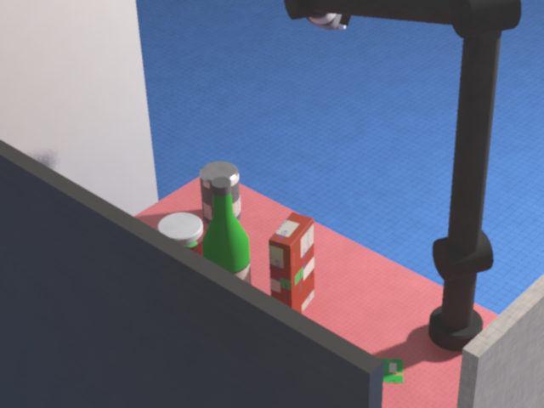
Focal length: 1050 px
(1) From this vantage point, how far off is the spot at 493,152 in m?
Solution: 3.59 m
(2) the depth at the box near 292,262 in m?
Solution: 1.72 m
(3) The spot at 450,344 to the box near 292,262, how far in m?
Solution: 0.29 m
